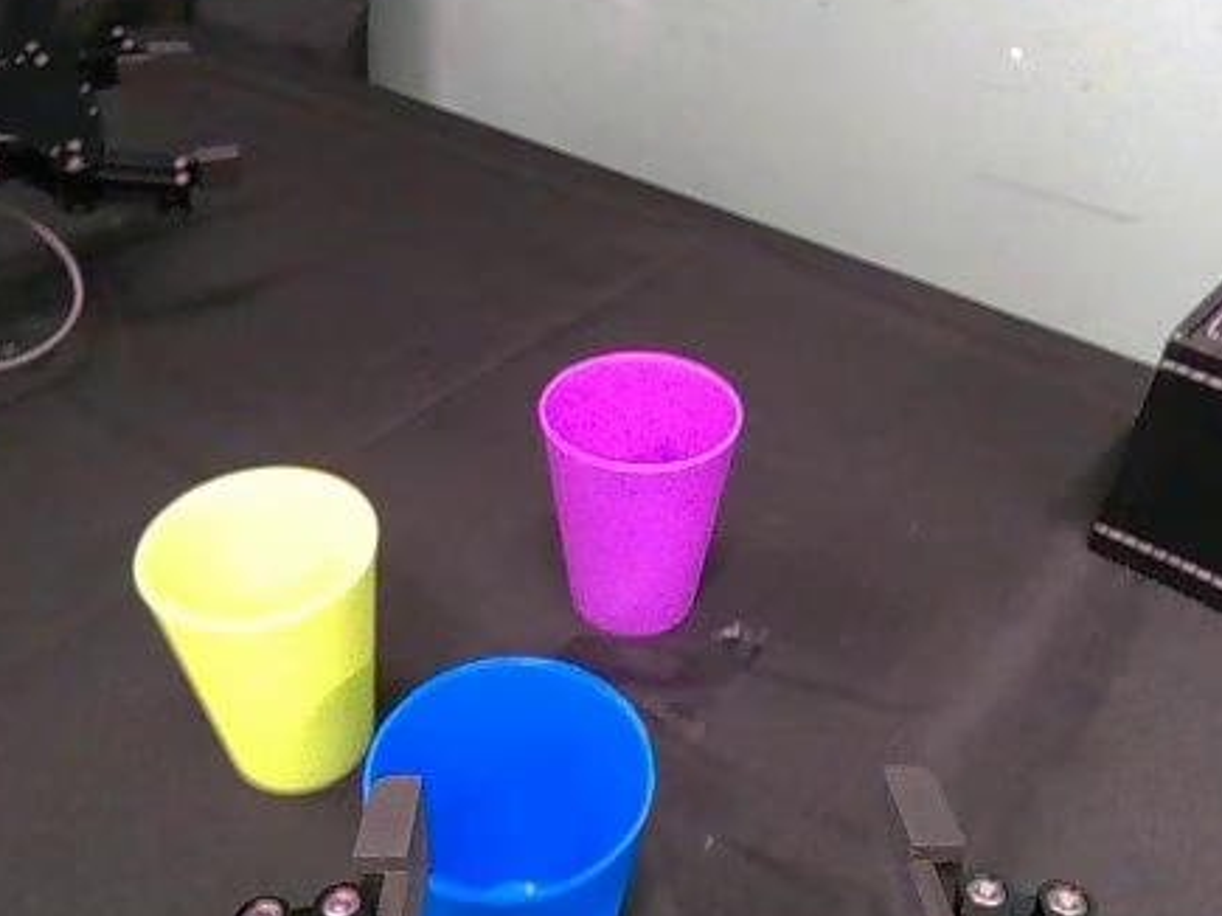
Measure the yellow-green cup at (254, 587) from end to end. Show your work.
True span ≈ 9.2 cm
Edge pixels: (248, 779), (258, 470)
Span in pixels = √((258 - 248)² + (779 - 470)²) = 309 px
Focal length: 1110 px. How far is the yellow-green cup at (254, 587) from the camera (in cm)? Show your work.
Depth = focal length · true span / span in pixels = 1110 · 9.2 / 309 = 33.0 cm
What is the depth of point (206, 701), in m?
0.307
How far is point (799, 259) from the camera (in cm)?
60.3
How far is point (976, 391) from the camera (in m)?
0.503
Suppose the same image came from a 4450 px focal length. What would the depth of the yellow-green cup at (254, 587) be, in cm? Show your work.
Depth = focal length · true span / span in pixels = 4450 · 9.2 / 309 = 132.5 cm
